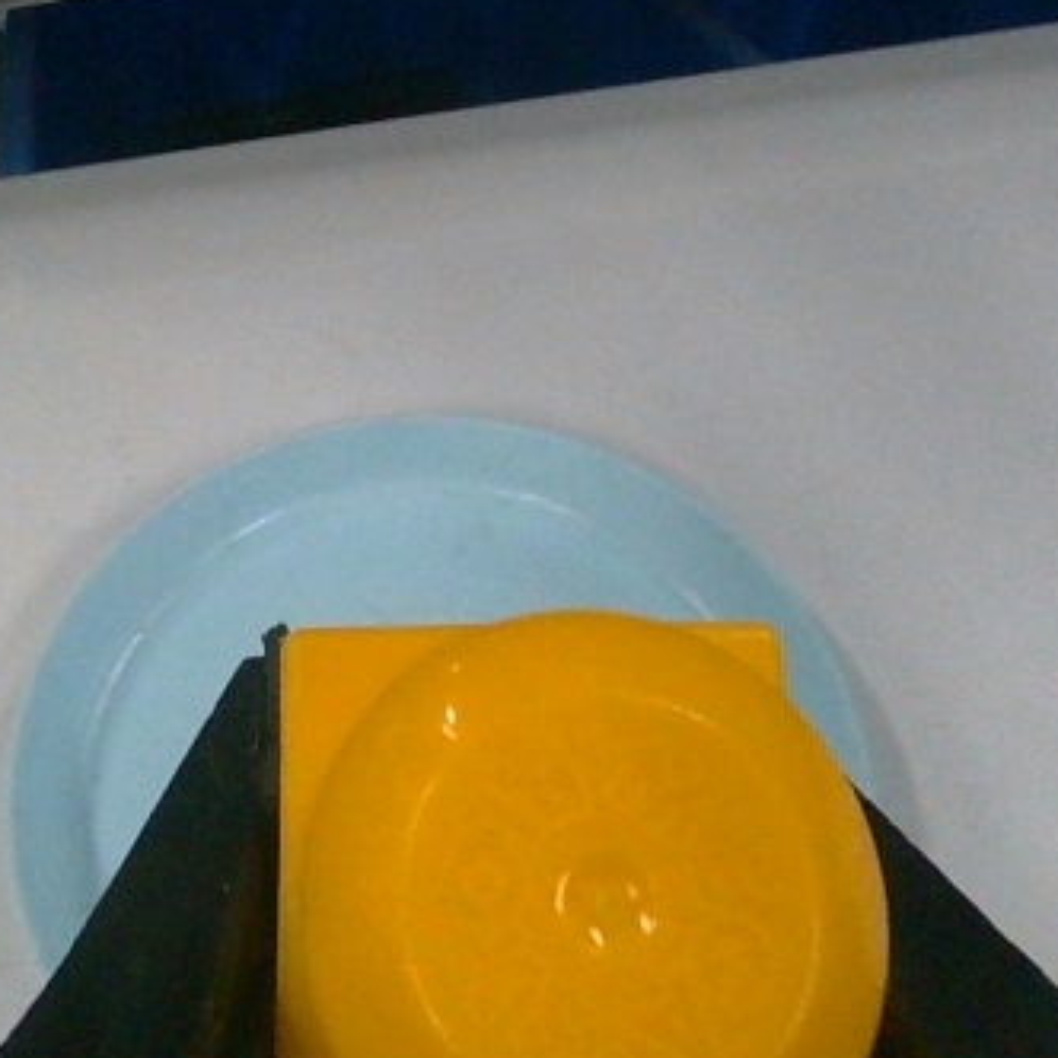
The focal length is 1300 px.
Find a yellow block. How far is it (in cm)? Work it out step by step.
Pixel: (581, 890)
Edges: (282, 884), (884, 884)
Apparent span = 884 - 282 = 602 px
True span: about 3.2 cm
Distance from the camera = focal length * true span / apparent span = 1300 * 3.2 / 602 = 6.9 cm
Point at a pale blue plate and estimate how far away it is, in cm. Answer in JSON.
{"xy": [377, 556], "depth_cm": 31.9}
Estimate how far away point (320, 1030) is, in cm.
6.6
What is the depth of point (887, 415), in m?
0.359
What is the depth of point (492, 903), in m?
0.063
